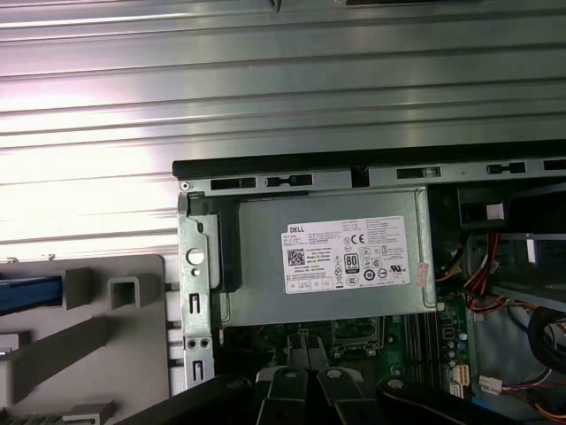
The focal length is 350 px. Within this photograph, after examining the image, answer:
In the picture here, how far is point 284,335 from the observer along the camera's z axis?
0.349m

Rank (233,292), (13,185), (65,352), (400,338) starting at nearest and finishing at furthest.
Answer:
(233,292) < (65,352) < (400,338) < (13,185)

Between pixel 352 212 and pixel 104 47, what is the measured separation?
34.9 centimetres

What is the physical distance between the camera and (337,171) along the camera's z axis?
210 mm

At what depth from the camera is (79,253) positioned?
0.375 meters

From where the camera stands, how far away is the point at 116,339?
363mm

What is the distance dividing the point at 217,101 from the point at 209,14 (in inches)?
3.97

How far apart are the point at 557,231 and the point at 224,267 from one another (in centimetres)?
24.3

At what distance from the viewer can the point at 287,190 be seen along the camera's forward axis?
20.9cm

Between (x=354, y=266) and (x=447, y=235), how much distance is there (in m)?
0.202

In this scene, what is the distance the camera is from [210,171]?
0.208 m

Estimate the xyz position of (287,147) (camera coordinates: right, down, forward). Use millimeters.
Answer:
(5, -76, 382)

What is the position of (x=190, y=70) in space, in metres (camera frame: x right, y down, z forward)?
(-0.102, -0.163, 0.386)

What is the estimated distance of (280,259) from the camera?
0.710 ft

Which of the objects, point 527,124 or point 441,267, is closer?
point 441,267

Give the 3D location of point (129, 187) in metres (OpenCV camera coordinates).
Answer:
(-0.166, -0.032, 0.377)

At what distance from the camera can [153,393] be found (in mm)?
361

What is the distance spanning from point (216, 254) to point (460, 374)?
0.951 ft

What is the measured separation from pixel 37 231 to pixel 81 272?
7.6 centimetres

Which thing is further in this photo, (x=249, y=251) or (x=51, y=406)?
(x=51, y=406)

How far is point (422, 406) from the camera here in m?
0.092

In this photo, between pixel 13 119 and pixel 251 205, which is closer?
pixel 251 205

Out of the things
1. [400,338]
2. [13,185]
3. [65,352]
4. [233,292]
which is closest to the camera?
[233,292]
